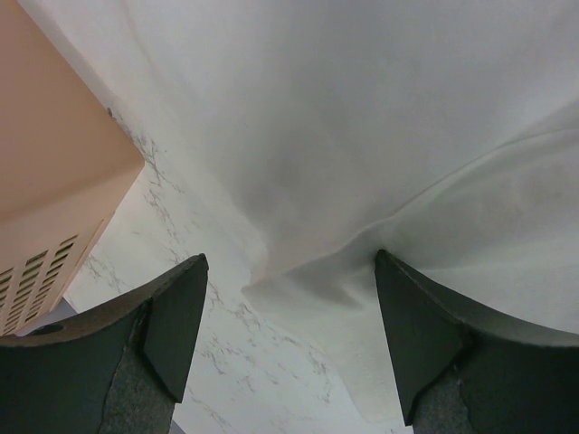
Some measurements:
Which has the larger distance to the camera, the spot at [68, 165] or the spot at [52, 235]?
spot at [52, 235]
Quick one: depth of the spot at [324, 258] in centimeters? Just the number.
16.5
How far into the scene is the spot at [329, 216], counting from the camera in centimeters? Just the number.
15.6
Of the spot at [566, 310] and the spot at [301, 245], which is a longer way from the camera?
spot at [301, 245]
